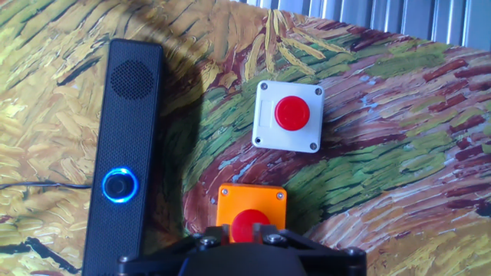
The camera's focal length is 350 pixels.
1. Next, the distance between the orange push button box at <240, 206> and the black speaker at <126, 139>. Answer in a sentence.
I get 141 mm.
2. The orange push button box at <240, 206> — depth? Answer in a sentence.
Its depth is about 360 mm.
